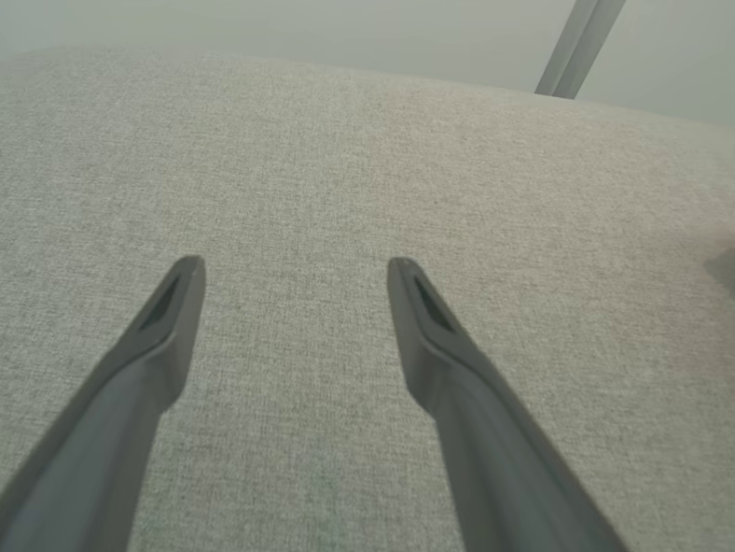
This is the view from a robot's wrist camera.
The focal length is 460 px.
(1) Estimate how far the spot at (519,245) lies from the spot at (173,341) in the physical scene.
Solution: I'd say 19.4 cm.
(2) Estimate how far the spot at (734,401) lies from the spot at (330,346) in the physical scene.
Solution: I'd say 15.9 cm.
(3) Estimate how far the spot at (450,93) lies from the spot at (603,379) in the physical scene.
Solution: I'd say 26.4 cm.
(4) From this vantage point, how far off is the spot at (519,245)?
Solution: About 23.9 cm.
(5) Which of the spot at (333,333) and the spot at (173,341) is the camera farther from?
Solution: The spot at (333,333) is deeper.
